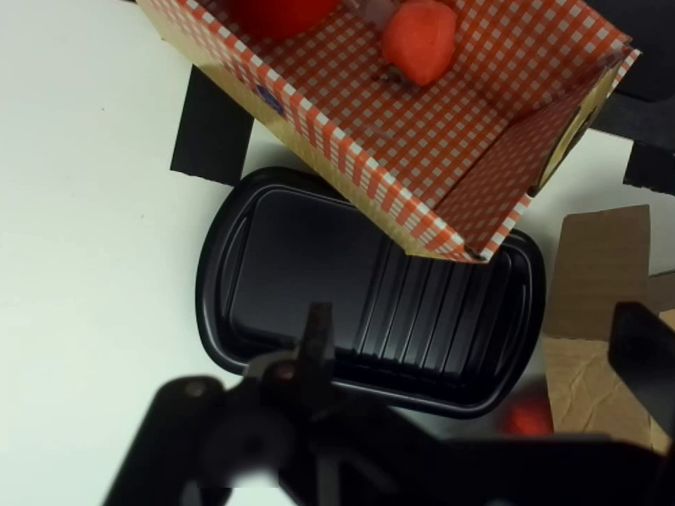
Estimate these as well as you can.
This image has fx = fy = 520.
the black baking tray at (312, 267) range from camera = 0.40 meters
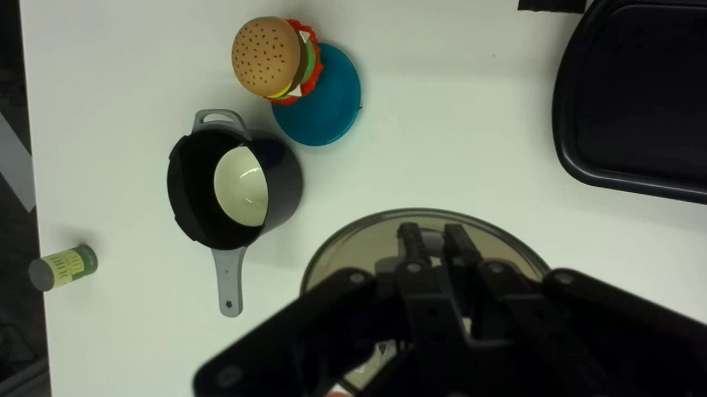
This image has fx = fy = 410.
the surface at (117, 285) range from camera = 0.56 meters
